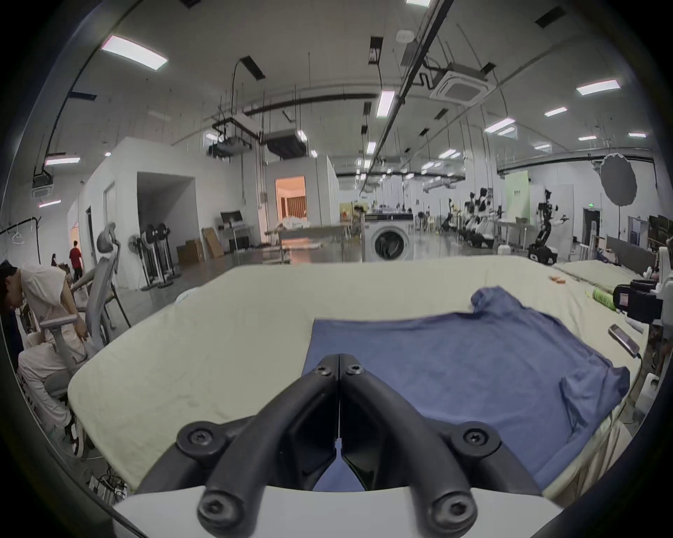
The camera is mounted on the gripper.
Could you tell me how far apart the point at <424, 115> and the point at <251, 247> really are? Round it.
28 feet
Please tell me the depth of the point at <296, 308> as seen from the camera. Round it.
2 feet
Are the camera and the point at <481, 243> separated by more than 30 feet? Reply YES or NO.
NO
